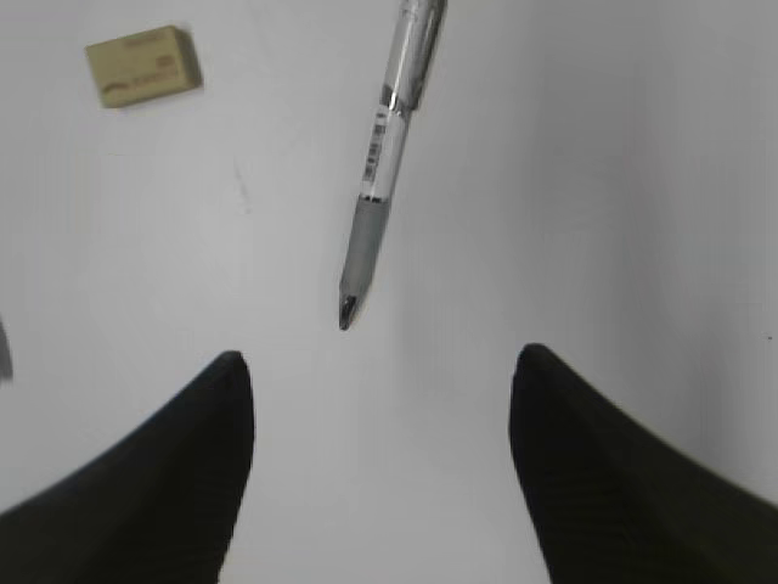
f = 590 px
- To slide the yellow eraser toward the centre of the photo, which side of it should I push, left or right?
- Left.
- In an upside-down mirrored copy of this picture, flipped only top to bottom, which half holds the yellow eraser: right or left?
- Left.
